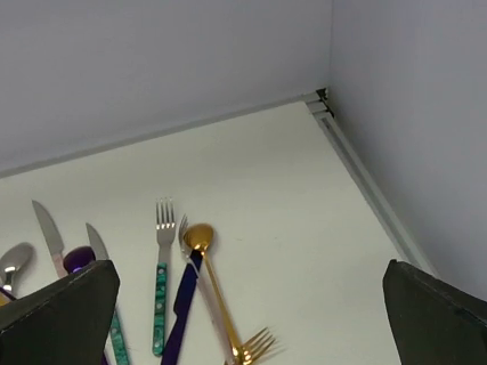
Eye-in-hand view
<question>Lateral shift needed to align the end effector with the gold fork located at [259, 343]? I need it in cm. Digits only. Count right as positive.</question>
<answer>1.2</answer>
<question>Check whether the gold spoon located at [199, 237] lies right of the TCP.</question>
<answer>no</answer>
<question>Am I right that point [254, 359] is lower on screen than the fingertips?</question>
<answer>yes</answer>
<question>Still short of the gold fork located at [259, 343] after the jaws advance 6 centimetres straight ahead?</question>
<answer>yes</answer>
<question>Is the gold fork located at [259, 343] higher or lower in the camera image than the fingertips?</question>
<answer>lower</answer>
